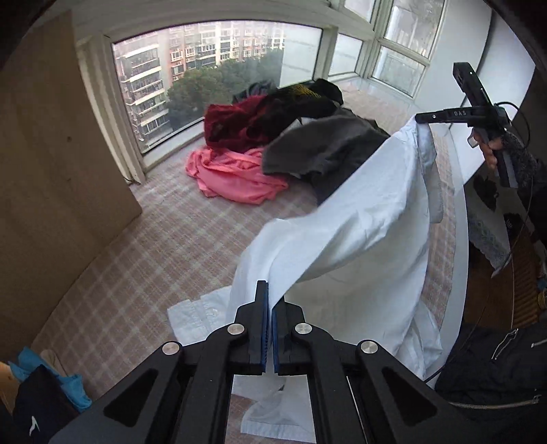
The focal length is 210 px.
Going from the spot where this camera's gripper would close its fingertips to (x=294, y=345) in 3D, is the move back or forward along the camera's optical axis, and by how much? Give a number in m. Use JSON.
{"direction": "back", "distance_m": 0.062}

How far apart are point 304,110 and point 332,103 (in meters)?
0.084

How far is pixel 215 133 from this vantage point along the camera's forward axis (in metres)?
0.395

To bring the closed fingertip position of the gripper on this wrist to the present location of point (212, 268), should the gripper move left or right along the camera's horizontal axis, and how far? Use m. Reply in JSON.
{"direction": "left", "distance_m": 0.087}

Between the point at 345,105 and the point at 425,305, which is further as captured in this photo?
the point at 345,105

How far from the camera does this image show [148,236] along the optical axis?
310 mm

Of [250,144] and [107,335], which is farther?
[250,144]

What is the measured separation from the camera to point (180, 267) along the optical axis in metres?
0.292

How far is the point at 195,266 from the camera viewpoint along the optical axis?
296mm

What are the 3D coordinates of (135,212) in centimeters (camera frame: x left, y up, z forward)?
(24.5, 3.2, 31.8)

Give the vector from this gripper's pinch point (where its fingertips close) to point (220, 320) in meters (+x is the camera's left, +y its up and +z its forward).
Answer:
(0.069, -0.085, 0.127)

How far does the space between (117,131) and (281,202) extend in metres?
0.327

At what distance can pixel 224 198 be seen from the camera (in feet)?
1.193

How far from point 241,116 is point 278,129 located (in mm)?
94

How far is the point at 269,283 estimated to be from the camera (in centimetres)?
10.7

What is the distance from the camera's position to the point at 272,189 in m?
0.365

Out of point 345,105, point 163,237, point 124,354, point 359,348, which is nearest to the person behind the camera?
point 359,348

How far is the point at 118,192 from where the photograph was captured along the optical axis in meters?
0.269

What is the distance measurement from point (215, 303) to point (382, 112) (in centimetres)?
94.7

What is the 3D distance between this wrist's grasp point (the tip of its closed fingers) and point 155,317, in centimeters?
22.3

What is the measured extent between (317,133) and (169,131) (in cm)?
32.4

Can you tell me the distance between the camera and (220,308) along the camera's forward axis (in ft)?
0.873

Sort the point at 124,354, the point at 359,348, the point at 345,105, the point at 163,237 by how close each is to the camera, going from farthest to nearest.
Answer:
the point at 345,105 → the point at 163,237 → the point at 124,354 → the point at 359,348

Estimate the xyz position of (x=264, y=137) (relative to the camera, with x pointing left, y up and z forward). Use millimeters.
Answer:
(16, 183, 383)

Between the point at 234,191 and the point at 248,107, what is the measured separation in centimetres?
22.8

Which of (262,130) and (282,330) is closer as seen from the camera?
(282,330)

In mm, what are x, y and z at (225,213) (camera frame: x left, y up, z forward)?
(79, 29, 348)
